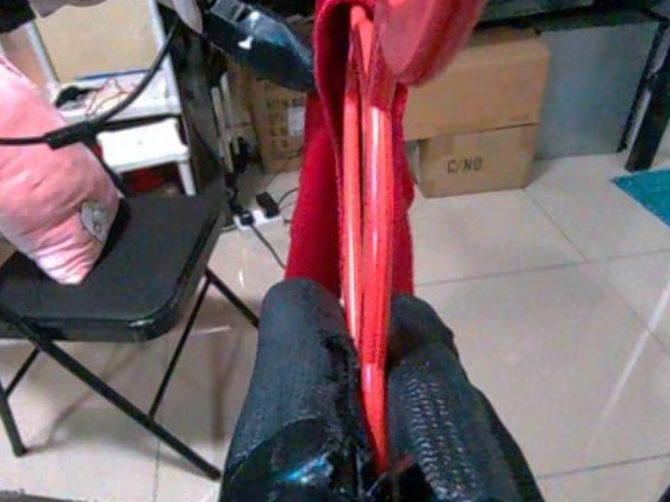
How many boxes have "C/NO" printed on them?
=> One box clearly shows "C/NO".
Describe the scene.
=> Two black gripper fingers hold something red with shiny, bar-like parts and red fabric above a pale tiled floor. A black folding chair with a pink plush item on it stands to the left. Cardboard boxes and some cables are in the background.
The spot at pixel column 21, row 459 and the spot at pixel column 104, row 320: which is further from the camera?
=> the spot at pixel column 21, row 459
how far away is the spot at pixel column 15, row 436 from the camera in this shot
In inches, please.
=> about 41.8 in
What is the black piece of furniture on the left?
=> A folding chair
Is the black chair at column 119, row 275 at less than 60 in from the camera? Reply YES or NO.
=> YES
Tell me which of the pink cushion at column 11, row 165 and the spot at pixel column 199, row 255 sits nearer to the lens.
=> the pink cushion at column 11, row 165
